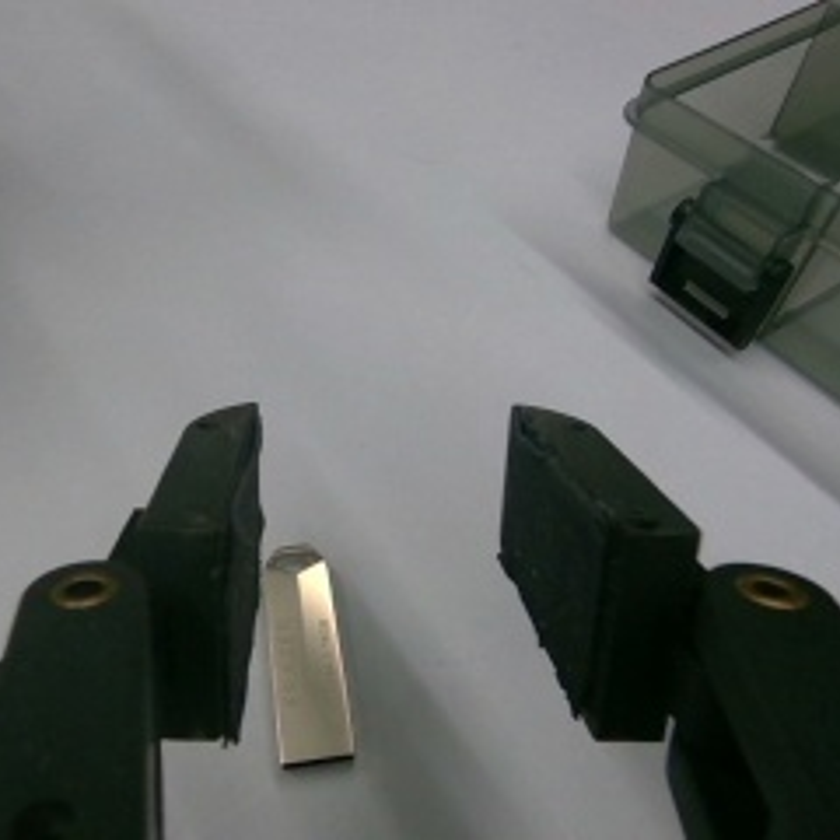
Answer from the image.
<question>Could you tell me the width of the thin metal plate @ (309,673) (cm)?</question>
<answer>1.2 cm</answer>
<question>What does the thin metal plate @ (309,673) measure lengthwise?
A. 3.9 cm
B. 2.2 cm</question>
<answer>A</answer>
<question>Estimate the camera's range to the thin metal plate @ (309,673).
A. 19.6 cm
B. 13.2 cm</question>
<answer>B</answer>
